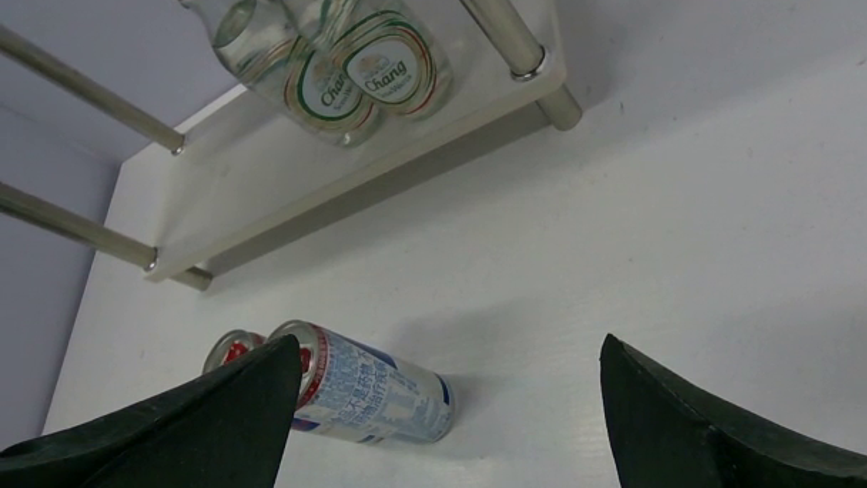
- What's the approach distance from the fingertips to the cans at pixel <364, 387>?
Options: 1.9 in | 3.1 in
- 3.1 in
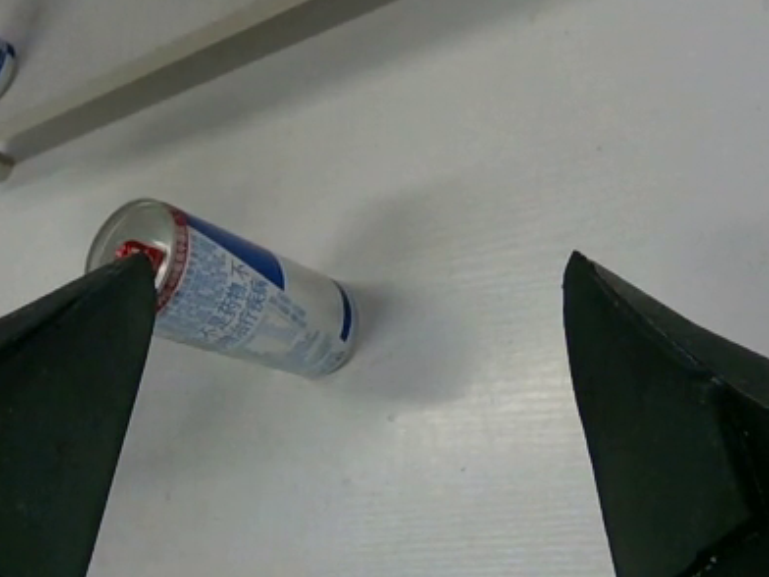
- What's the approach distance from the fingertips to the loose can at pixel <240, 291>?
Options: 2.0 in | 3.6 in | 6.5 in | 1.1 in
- 3.6 in
